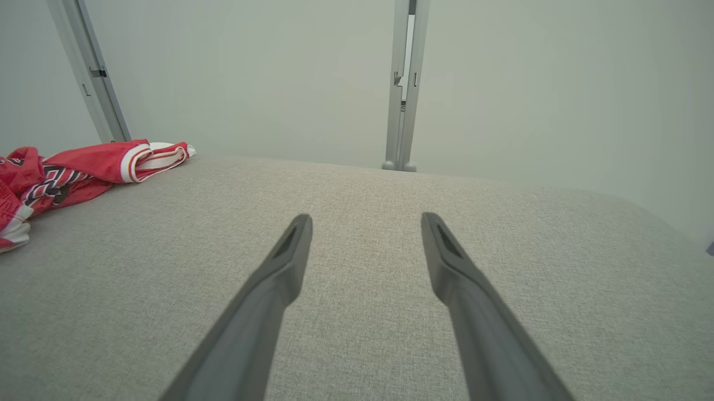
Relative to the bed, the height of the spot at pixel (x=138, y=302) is 0.000 m.
